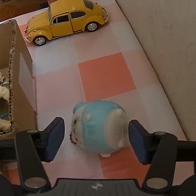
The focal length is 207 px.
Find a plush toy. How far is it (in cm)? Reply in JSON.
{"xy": [101, 128], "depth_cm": 15.4}
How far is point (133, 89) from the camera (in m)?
0.221
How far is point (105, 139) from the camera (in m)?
0.155
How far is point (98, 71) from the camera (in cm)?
24.1
